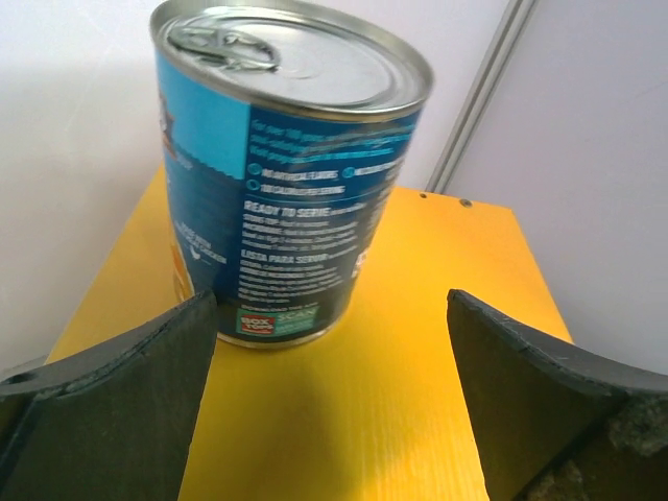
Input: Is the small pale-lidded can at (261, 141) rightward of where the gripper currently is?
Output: no
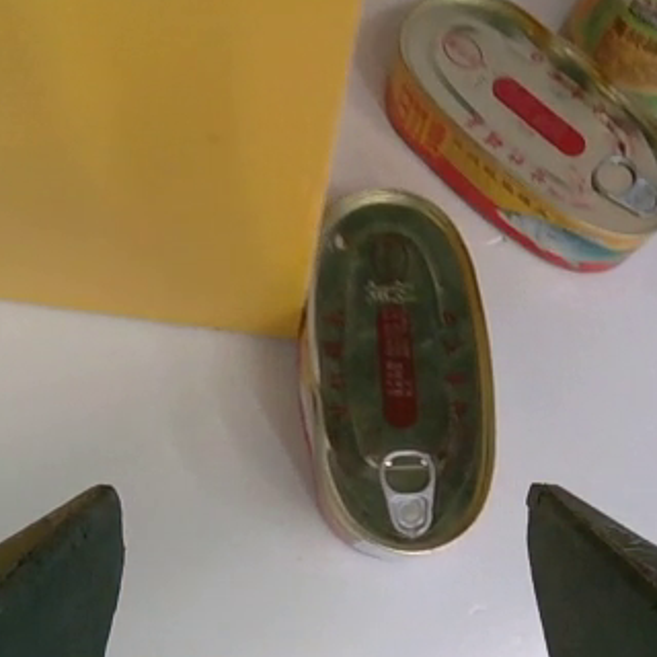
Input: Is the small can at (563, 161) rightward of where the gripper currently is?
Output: yes
